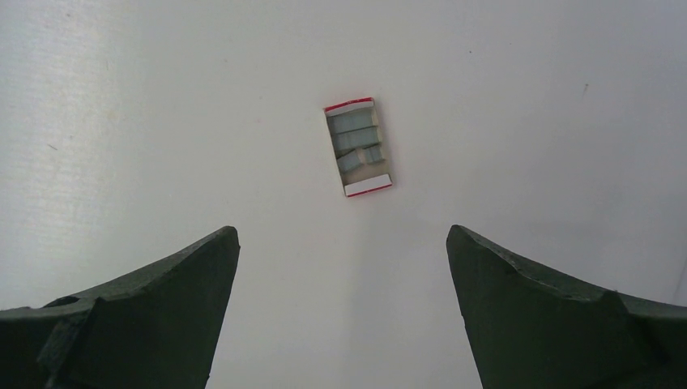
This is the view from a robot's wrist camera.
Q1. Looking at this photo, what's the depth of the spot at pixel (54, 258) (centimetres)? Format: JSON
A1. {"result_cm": 23.8}

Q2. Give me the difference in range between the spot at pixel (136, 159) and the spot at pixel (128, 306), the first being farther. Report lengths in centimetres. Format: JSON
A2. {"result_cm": 16.4}

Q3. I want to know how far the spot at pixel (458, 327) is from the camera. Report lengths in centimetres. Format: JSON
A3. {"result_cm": 31.4}

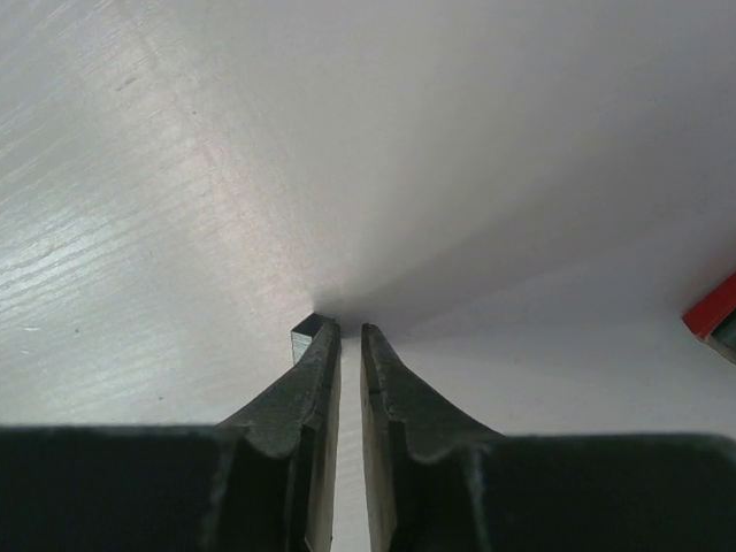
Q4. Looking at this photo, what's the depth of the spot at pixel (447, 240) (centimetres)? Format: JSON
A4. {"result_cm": 13.5}

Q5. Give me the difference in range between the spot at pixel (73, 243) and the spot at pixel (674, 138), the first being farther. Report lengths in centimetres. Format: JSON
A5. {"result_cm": 4.0}

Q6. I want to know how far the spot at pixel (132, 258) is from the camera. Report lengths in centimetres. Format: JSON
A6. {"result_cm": 15.5}

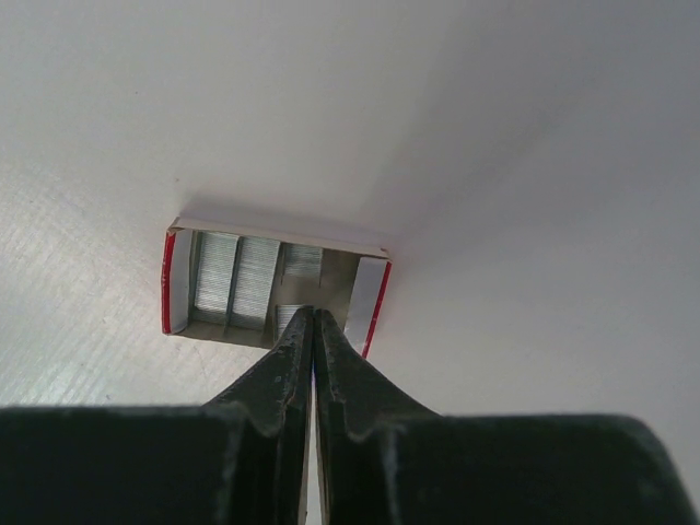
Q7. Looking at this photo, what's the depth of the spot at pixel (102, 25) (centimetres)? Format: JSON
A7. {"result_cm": 12.2}

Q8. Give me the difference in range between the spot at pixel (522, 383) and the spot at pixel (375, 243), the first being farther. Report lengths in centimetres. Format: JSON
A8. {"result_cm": 2.6}

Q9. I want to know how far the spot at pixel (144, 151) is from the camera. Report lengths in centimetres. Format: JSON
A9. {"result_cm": 13.5}

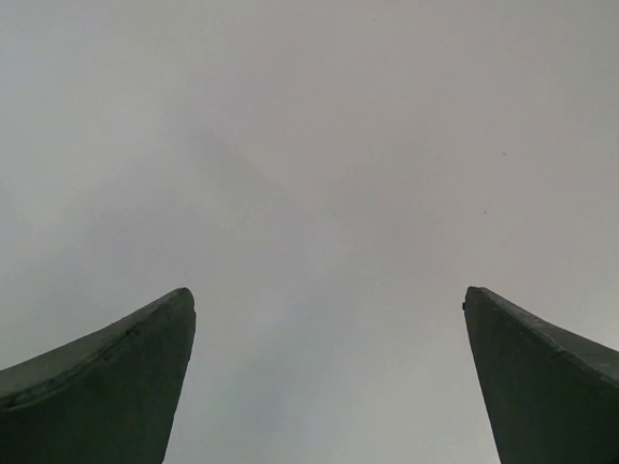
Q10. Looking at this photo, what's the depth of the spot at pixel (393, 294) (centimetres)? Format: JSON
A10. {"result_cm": 25.9}

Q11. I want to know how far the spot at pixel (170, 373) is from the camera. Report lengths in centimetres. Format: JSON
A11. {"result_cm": 12.8}

